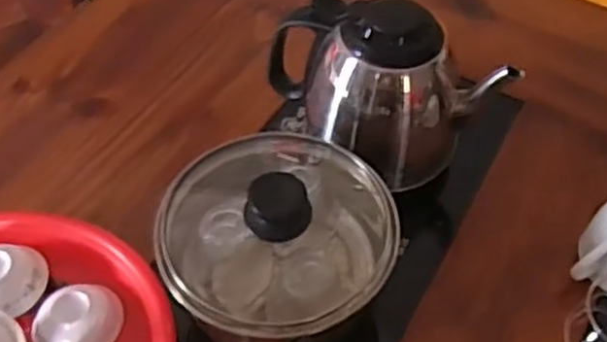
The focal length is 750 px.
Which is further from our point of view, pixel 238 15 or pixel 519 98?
pixel 238 15

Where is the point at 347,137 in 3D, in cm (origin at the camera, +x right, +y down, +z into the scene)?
(3.7, -2.8, 61.6)

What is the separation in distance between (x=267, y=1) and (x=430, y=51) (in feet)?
0.93

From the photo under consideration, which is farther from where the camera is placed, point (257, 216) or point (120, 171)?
point (120, 171)

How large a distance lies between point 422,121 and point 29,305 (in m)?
0.32

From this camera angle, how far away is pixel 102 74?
28.97 inches

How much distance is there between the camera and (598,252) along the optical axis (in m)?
0.56

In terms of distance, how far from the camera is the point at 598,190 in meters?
0.64

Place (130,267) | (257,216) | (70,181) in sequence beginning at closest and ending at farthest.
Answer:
1. (257,216)
2. (130,267)
3. (70,181)

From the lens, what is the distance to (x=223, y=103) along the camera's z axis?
27.91 inches

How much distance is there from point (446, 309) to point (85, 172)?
0.33 metres

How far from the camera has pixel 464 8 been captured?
0.78 metres

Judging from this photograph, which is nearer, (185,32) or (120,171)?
(120,171)

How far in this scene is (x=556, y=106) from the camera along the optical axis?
2.317 feet

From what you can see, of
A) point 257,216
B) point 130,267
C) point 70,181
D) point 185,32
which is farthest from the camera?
point 185,32

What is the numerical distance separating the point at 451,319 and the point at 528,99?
0.845 feet

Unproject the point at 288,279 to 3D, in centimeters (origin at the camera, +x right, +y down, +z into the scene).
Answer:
(-0.9, 7.2, 50.7)

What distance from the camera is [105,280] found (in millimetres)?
586

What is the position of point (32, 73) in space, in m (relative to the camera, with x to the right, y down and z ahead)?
(-0.251, -0.092, 0.736)

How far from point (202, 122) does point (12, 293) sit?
221mm

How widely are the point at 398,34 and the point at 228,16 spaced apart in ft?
0.91

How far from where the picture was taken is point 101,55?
2.471 feet

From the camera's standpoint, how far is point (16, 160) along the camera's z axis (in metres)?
0.67
